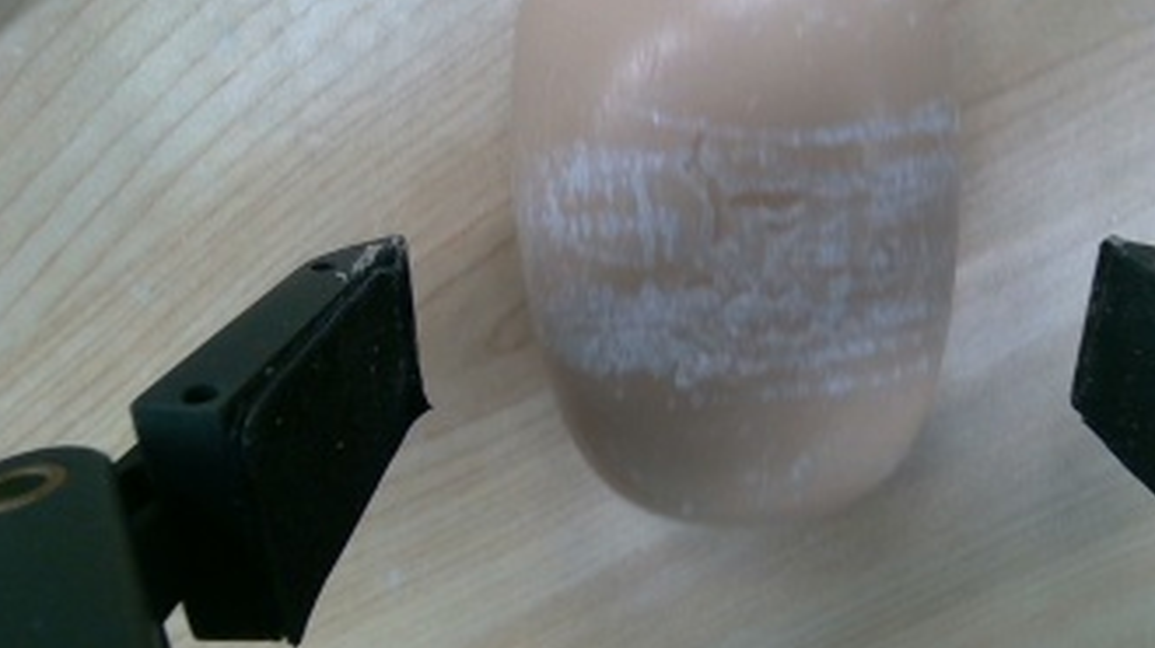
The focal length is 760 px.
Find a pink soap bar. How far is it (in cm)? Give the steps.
Position in the image: (733, 173)
Edges: (512, 189), (957, 189)
Apparent span = 957 − 512 = 445 px
Actual span ≈ 5.7 cm
Depth = focal length × actual span / apparent span = 760 × 5.7 / 445 = 9.7 cm
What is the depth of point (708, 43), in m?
0.087
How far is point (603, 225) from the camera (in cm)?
9.3
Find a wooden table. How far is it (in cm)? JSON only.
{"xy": [138, 54], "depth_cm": 11.4}
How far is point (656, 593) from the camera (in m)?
0.141
